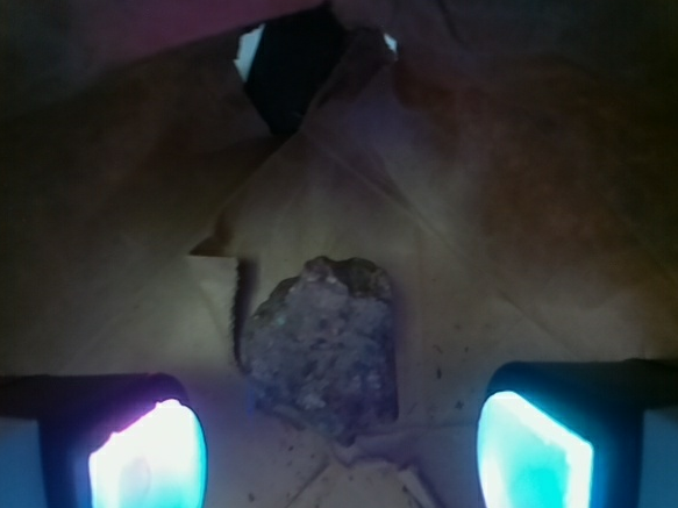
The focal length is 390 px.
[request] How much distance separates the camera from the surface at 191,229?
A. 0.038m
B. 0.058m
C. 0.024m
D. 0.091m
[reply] D.
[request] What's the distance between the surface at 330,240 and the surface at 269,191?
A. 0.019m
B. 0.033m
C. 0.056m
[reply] A.
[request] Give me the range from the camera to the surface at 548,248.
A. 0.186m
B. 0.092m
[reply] B.
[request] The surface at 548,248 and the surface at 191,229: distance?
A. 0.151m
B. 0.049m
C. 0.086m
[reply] C.
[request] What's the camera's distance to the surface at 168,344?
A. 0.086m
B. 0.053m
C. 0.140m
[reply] A.
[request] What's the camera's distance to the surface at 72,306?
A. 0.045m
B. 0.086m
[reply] B.
